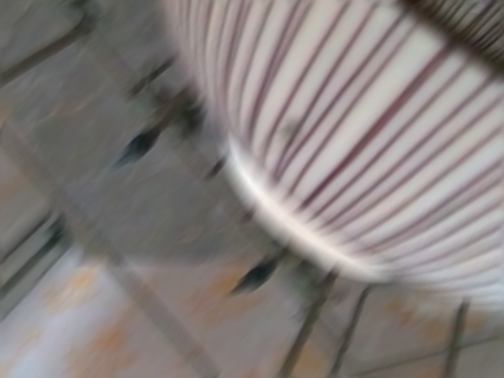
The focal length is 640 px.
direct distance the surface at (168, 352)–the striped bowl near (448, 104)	15.2 inches
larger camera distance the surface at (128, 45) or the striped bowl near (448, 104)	the surface at (128, 45)
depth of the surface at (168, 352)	16.3 inches
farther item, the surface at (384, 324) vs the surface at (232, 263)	the surface at (232, 263)
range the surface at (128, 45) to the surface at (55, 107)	3.6 inches
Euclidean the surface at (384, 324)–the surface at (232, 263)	5.3 inches
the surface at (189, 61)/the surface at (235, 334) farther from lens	the surface at (235, 334)
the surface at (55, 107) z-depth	18.1 inches
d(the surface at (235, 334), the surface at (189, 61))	13.8 inches
